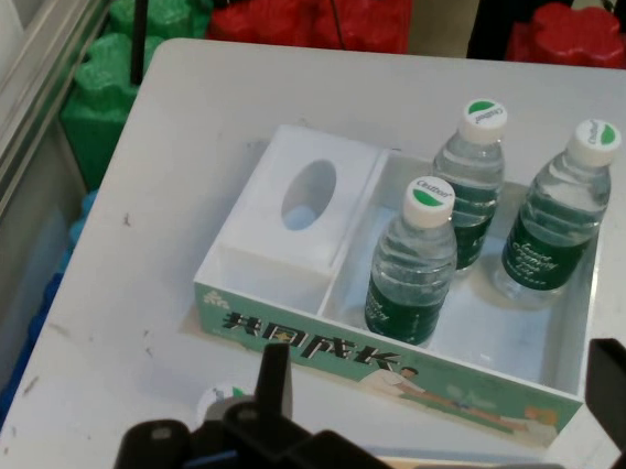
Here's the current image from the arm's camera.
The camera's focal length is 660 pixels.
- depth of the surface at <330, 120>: 0.76 m
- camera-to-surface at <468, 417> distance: 0.53 m
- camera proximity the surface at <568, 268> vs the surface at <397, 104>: the surface at <568, 268>
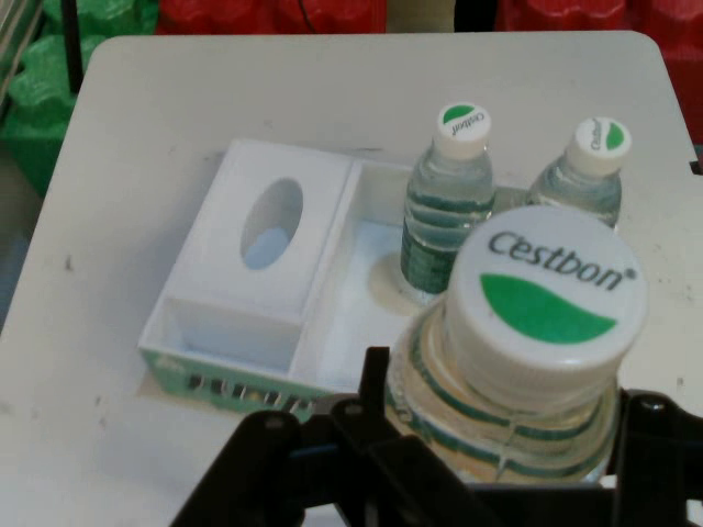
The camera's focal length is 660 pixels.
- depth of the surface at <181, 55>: 0.72 m
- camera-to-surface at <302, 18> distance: 0.84 m
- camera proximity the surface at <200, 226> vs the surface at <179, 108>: the surface at <200, 226>
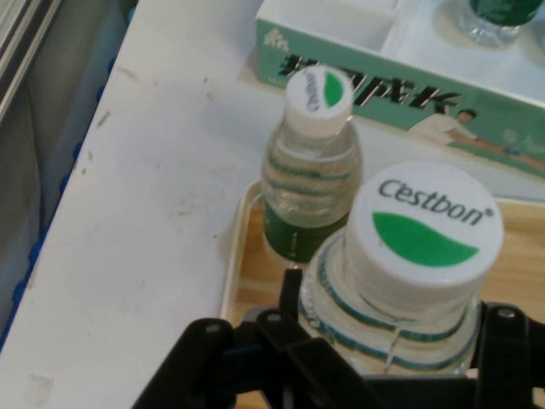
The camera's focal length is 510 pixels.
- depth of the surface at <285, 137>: 0.26 m
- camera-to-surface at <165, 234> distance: 0.42 m
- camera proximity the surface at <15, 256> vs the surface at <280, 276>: the surface at <280, 276>
